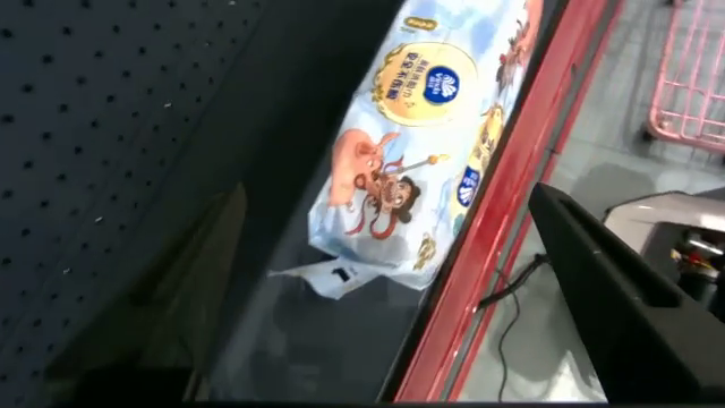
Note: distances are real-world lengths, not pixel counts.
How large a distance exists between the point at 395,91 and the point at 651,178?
4.135 feet

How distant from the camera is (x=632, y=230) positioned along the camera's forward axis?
2.888 ft

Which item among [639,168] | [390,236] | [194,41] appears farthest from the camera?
[639,168]

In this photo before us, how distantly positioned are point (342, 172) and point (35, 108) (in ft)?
0.83

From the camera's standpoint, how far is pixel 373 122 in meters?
0.20

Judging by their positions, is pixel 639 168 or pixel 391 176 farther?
pixel 639 168

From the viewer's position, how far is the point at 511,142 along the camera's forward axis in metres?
0.28

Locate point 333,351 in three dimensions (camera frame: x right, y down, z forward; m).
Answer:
(-0.021, 0.106, 0.278)

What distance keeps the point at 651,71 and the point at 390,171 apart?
136.9 cm

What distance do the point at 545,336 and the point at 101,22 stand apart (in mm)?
1137

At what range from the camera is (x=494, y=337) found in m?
1.04

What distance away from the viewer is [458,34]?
20.2 cm

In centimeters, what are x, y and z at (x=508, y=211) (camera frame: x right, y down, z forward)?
(11.1, 0.1, 28.1)

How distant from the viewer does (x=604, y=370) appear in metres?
0.09

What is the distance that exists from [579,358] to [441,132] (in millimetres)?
1068

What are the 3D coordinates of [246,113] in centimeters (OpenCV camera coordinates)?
(-11.7, -9.7, 37.4)

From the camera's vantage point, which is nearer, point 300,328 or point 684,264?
point 300,328

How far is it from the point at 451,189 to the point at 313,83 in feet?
0.71

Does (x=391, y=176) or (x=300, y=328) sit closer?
(x=391, y=176)

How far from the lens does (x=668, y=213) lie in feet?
3.05

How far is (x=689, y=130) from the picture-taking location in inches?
45.55

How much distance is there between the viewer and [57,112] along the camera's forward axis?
28.9cm

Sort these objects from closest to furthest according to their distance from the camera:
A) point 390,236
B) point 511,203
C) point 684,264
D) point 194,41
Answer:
1. point 390,236
2. point 511,203
3. point 194,41
4. point 684,264
